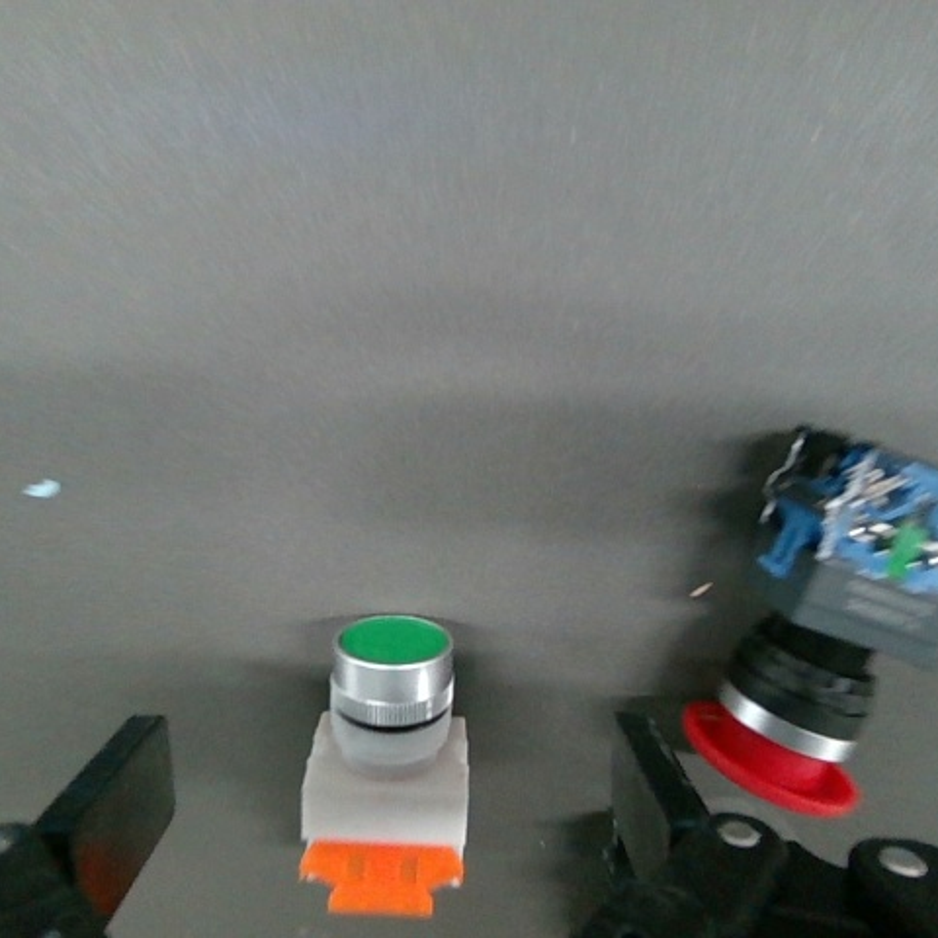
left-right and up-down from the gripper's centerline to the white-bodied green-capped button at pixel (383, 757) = left: 2 mm; up: 3 mm
